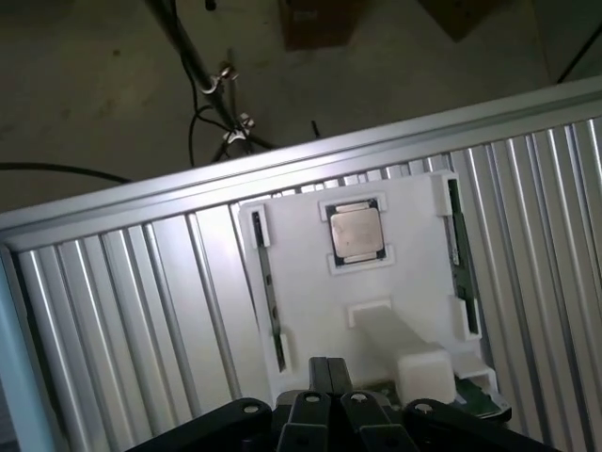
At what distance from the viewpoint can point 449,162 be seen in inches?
13.59

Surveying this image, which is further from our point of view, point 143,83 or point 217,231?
point 143,83

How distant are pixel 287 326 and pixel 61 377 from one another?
20.9cm

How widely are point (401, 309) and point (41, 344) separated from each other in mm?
324

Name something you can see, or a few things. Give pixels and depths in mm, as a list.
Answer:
- white holder (310,282): 331 mm
- white post (403,344): 222 mm
- square processor chip (356,233): 318 mm

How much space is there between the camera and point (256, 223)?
1.001 ft

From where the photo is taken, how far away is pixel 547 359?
1.155 feet

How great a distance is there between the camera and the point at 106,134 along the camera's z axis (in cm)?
114.8

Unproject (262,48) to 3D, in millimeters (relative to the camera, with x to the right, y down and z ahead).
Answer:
(-118, -577, 1169)

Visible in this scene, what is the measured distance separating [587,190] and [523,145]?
7.7 cm

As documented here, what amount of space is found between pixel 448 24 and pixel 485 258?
111.5 cm

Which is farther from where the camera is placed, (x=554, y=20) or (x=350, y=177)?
(x=554, y=20)

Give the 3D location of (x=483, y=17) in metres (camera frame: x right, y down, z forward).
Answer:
(0.550, -0.637, 1.096)

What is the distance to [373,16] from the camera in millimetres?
1188

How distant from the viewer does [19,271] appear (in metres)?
0.324

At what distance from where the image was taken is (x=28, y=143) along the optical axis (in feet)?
3.747

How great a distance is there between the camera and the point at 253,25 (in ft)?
3.829

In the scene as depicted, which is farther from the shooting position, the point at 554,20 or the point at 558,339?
the point at 554,20
